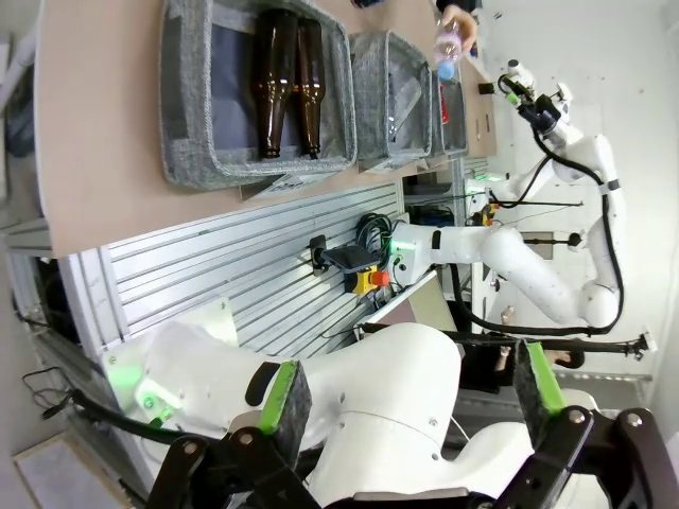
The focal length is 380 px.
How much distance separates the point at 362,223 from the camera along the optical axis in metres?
1.028

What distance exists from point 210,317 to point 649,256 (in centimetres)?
333.0

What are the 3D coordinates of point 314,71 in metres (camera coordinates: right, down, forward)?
(-0.033, -0.253, 0.474)

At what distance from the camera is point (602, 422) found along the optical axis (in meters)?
0.089

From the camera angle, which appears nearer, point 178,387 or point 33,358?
point 178,387

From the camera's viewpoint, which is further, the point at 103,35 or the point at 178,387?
the point at 178,387

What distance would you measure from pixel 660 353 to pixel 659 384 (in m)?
0.310

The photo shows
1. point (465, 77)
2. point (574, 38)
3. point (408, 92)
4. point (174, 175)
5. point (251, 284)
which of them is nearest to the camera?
point (174, 175)

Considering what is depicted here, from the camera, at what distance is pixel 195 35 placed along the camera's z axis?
0.297 meters

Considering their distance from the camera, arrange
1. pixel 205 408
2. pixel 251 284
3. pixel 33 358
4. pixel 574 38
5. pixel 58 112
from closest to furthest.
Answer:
1. pixel 58 112
2. pixel 205 408
3. pixel 251 284
4. pixel 33 358
5. pixel 574 38

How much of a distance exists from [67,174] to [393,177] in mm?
700

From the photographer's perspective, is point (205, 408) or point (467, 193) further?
point (467, 193)

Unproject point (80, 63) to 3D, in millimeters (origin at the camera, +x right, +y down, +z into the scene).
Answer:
(-234, -178, 259)

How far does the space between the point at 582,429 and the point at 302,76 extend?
48.6 centimetres

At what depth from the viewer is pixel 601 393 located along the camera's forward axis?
290.9cm

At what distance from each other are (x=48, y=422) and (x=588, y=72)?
3.883 meters

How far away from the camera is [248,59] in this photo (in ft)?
1.434

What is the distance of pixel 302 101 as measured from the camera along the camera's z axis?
47.4 cm

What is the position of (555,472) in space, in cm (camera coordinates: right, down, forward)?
(5.1, 5.0, 7.1)

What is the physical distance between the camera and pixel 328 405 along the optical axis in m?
0.379

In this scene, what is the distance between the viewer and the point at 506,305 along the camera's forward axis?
3.254 meters

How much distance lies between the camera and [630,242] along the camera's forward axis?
2511 millimetres

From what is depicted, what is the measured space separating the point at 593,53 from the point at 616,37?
0.275 metres
